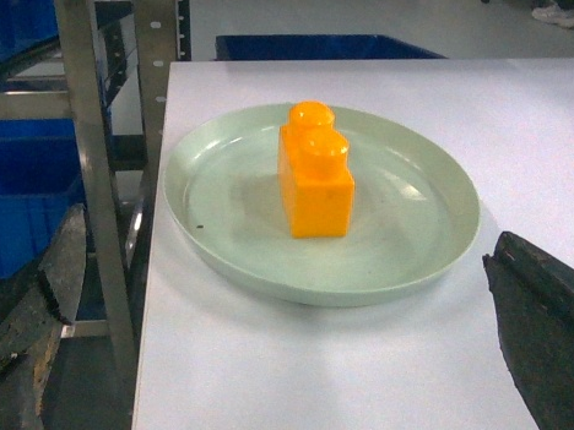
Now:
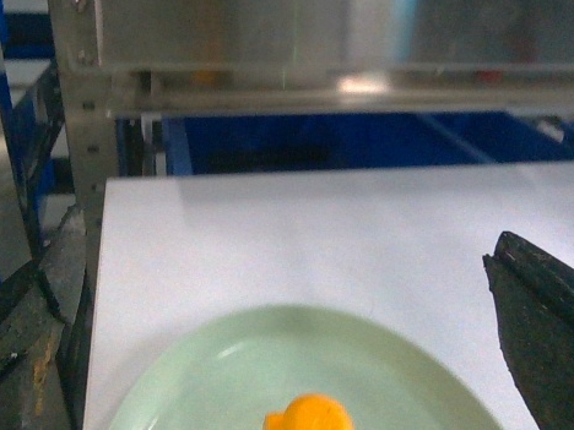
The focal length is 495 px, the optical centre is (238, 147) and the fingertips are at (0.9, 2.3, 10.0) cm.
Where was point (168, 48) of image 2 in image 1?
out of view
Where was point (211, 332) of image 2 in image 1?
[247, 115]
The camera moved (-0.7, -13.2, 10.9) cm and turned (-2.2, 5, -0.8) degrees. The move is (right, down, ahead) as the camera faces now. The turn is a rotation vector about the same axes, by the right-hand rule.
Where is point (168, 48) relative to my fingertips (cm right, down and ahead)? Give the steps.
Match in image 1: out of view, so can't triangulate
Depth: about 29.5 cm
Right of the camera = (x - centre x) * depth / focal length = (168 - 238) * 29.5 / 495 = -4.2 cm
Down from the camera = (y - centre y) * depth / focal length = (48 - 147) * 29.5 / 495 = -5.9 cm
Offset = (right, down, depth) - fingertips = (-4.2, -5.9, 29.5) - (0.9, 2.3, 10.0) = (-5.1, -8.2, 19.5) cm
Would the fingertips close on that exact spot? no
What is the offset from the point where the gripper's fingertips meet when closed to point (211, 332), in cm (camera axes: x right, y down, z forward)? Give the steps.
Match in image 1: (247, 115)
Lens distortion: small
Without the rotation = (247, 115) rotated by (2.2, -5, 0.8) degrees = (204, 96)
Disparity in y = 96 - 332 = -236 px
Pixels from centre = 96 - 147 = -51 px
Depth = (focal length * move down - pixels from centre * move ahead) / disparity = (495 * (-13.2) - (-51) * 10.9) / (-236) = (-6534 - (-555.9)) / (-236) = -5978.1 / (-236) = 25.3 cm
Right of the camera = (x - centre x) * depth / focal length = (211 - 238) * 25.3 / 495 = -1.4 cm
Down from the camera = (y - centre y) * depth / focal length = (332 - 147) * 25.3 / 495 = 9.5 cm
Offset = (right, down, depth) - fingertips = (-1.4, 9.5, 25.3) - (0.9, 2.3, 10.0) = (-2.3, 7.2, 15.3) cm
Would the fingertips close on that exact spot? no
